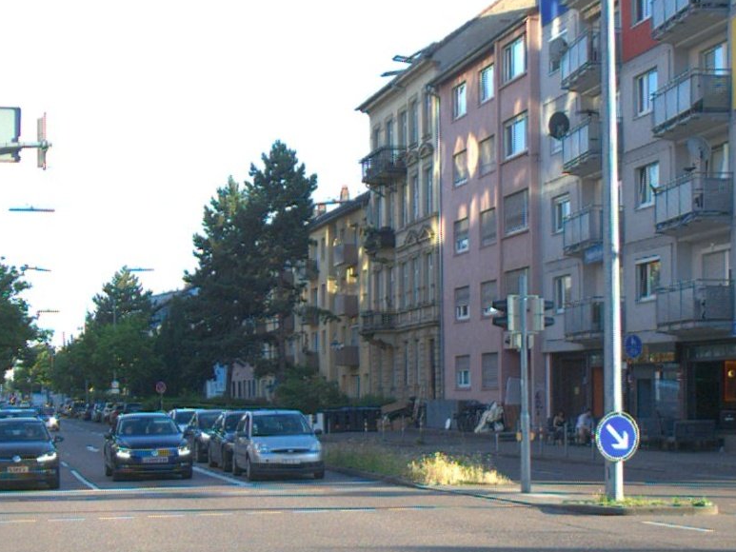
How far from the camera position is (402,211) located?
76.4m

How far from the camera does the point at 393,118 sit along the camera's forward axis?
79332mm

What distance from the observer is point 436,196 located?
71.5m

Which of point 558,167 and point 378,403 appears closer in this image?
point 558,167

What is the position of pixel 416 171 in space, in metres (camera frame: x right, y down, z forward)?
(2.27, -4.73, 74.18)

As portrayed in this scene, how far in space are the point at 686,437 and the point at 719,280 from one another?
508 cm

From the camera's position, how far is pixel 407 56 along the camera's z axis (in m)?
73.5

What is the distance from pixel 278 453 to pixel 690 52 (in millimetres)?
21248

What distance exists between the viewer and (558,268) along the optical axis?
5741 centimetres

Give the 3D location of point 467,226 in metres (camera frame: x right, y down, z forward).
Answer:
(4.27, -2.03, 67.05)

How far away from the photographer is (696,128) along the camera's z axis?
4683 centimetres

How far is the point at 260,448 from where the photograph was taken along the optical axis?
32611mm

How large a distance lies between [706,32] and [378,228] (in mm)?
35042

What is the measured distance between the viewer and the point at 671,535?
1481cm

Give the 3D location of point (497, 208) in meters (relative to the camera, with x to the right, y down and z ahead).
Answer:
(5.17, -2.54, 62.60)

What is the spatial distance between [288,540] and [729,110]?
1257 inches

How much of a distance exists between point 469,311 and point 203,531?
51.4 m

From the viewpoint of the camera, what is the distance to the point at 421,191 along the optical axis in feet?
243

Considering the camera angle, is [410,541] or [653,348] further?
[653,348]

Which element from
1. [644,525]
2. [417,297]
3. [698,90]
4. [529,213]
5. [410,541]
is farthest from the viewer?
[417,297]

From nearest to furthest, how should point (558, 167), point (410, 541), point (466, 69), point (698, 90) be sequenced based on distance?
point (410, 541), point (698, 90), point (558, 167), point (466, 69)

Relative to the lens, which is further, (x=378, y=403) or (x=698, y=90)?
(x=378, y=403)

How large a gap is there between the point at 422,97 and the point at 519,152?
14348 millimetres
